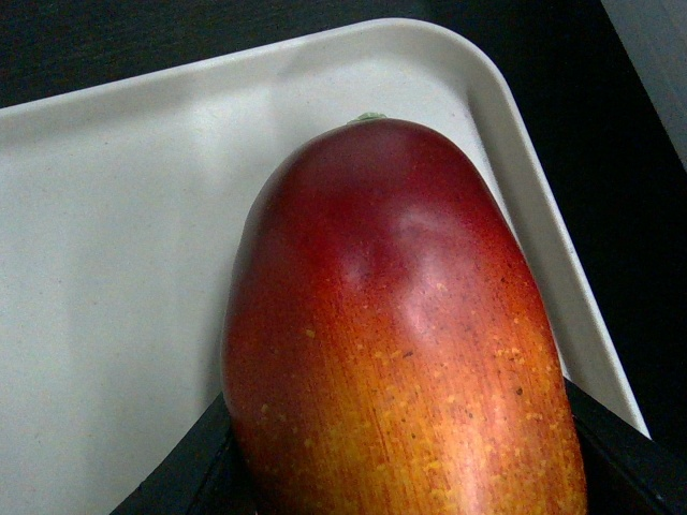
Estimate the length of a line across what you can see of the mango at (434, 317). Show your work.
Real span ≈ 5.3 cm
Endpoints: (229, 317), (546, 317)
Span in pixels = 546 − 229 = 317 px
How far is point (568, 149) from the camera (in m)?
0.126
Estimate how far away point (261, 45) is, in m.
0.130
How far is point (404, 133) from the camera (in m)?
0.079
